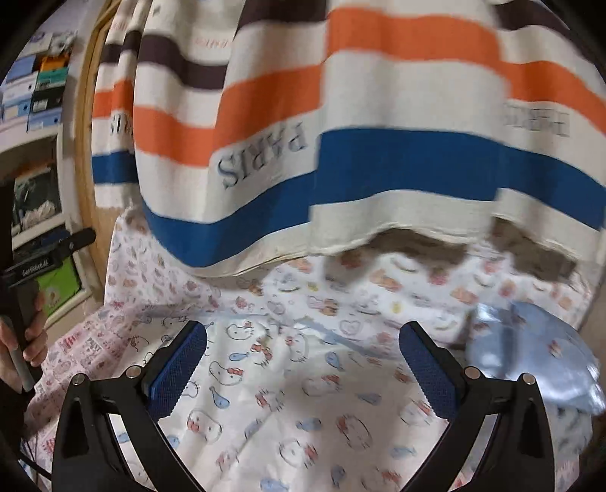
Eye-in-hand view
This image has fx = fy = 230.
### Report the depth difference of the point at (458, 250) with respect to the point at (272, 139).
4.4 centimeters farther.

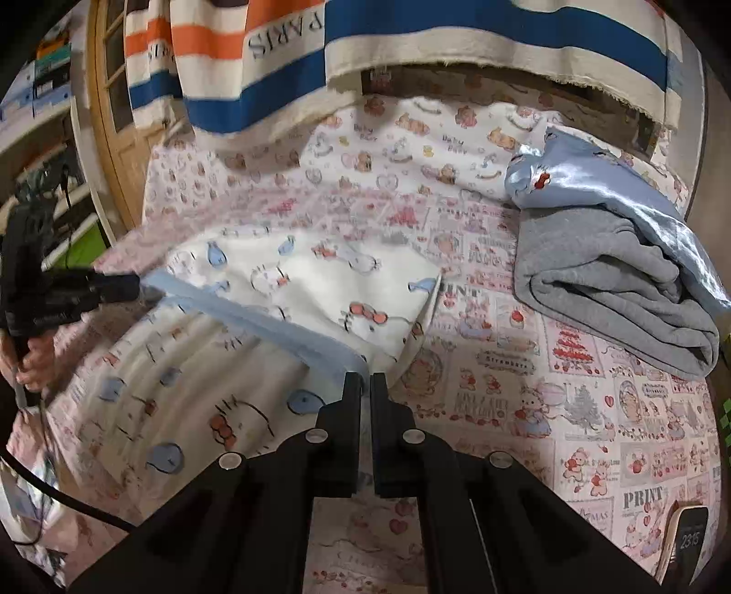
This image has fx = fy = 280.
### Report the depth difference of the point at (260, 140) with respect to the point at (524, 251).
13.4 centimeters farther.

